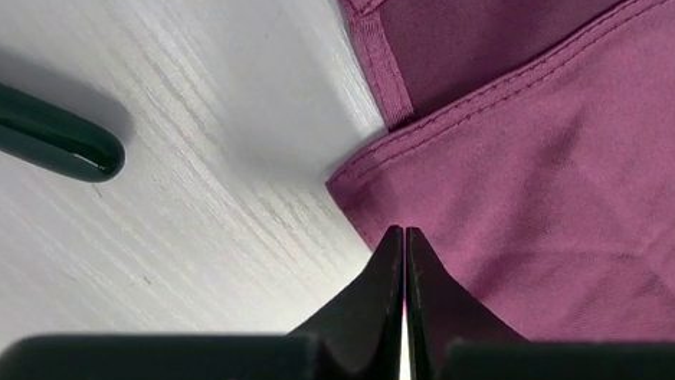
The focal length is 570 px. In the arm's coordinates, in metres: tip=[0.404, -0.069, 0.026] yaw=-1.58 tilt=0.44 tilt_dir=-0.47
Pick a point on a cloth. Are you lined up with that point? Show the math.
Cloth: pixel (629, 147)
Where the gripper would land: (392, 216)
Error right in the image ~ 0.072 m
Error up in the image ~ 0.015 m
Image right, in the arm's axes = (cos(yaw), sin(yaw)) = (cos(-1.58), sin(-1.58)) = (-0.009, -1.000)
Image up, in the arm's axes = (-sin(yaw), cos(yaw)) = (1.000, -0.009)
Move = error right * image right + error up * image up = 0.072 * (-0.009, -1.000) + 0.015 * (1.000, -0.009) = (0.014, -0.072) m
Goal = tip + move = (0.404, -0.069) + (0.014, -0.072) = (0.418, -0.141) m
Length of the move = sqrt(0.014**2 + (-0.072)**2) = 0.073 m
Lined up (within 0.02 m)? 0.073 >= 0.02, so no
